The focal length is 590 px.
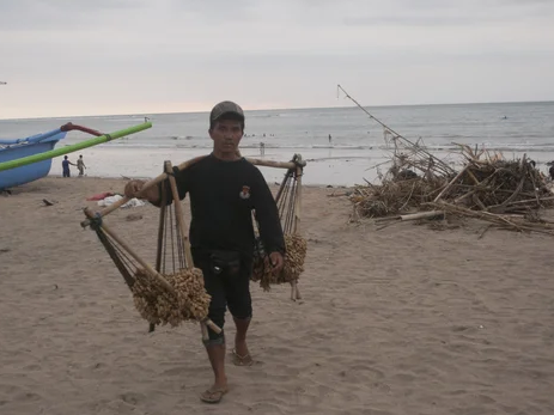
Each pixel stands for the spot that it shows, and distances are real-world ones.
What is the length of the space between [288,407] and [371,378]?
26.4 inches

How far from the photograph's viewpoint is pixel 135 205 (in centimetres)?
1200

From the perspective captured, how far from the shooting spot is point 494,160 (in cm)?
1018

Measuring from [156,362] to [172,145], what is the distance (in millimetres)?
38251

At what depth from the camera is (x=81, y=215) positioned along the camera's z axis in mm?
11170

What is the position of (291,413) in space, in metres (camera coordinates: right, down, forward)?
(0.09, 1.23, 3.53)

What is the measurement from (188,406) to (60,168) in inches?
972

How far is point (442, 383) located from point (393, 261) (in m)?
3.63

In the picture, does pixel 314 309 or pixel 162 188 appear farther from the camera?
pixel 314 309

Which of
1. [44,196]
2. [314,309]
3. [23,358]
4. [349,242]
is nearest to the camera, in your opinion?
[23,358]

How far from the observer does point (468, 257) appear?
738 centimetres

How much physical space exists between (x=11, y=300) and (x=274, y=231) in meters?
3.71

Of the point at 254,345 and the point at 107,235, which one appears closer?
the point at 107,235

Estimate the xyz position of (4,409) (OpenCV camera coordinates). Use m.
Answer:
(-1.67, 1.24, 3.68)

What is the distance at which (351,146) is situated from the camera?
35.8 metres

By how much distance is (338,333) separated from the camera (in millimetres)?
4896

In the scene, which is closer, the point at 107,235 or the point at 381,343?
the point at 107,235

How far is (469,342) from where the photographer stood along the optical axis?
4.54 meters

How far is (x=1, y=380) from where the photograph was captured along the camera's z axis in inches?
162

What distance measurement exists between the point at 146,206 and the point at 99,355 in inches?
300

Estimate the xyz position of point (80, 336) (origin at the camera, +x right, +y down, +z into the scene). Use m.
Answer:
(-1.64, 1.08, 4.99)

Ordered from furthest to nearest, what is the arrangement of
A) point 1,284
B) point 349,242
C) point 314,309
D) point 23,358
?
point 349,242 > point 1,284 > point 314,309 > point 23,358

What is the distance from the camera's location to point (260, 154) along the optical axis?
105 ft
